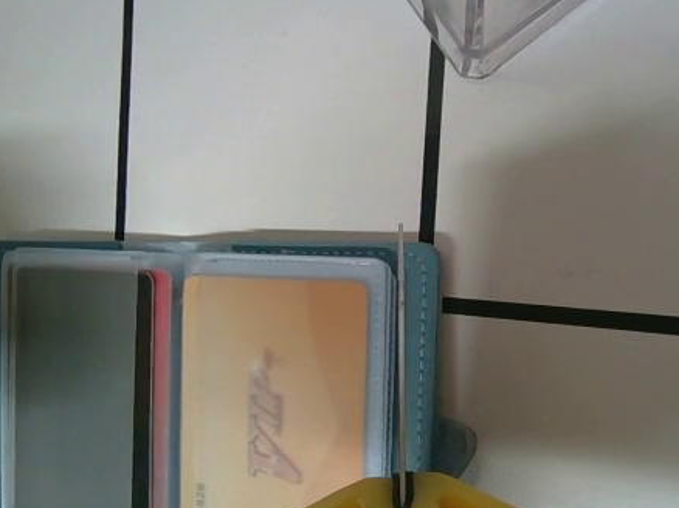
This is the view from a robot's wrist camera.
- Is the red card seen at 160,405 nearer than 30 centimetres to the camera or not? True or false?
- True
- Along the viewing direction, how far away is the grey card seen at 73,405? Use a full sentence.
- The grey card seen at 73,405 has a depth from the camera of 18.8 centimetres.
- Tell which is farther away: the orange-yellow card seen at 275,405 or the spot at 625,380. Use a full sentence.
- Between the orange-yellow card seen at 275,405 and the spot at 625,380, the one lying at greater depth is the orange-yellow card seen at 275,405.
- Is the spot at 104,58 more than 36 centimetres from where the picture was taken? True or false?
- False
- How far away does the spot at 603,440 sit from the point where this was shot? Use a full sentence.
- In camera coordinates, the spot at 603,440 has a depth of 12.9 centimetres.
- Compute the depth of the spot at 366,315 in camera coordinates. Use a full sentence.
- The range from the camera to the spot at 366,315 is 14.5 centimetres.
